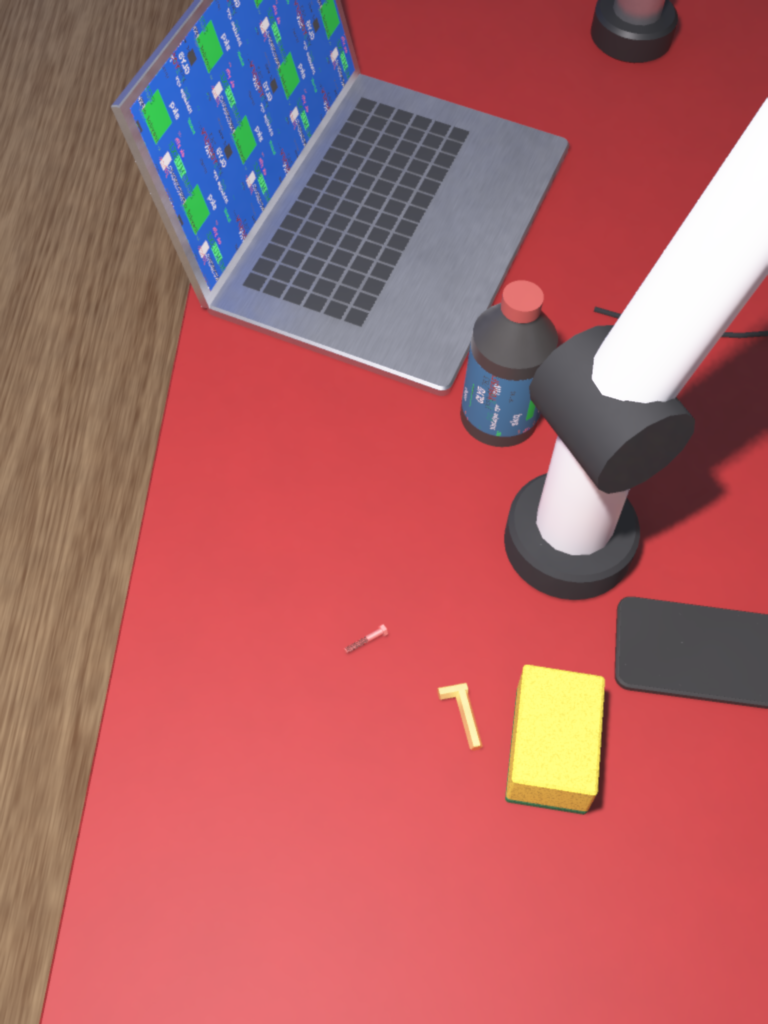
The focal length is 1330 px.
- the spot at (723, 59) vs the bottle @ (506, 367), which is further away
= spot at (723, 59)
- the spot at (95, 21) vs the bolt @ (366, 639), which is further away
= spot at (95, 21)
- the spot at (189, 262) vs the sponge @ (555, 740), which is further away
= spot at (189, 262)
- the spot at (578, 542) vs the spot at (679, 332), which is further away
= spot at (578, 542)
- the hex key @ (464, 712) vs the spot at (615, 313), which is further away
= spot at (615, 313)
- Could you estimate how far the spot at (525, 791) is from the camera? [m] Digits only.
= 0.895
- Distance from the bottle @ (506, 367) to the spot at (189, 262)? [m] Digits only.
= 0.286
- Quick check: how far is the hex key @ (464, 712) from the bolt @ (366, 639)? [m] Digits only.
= 0.090
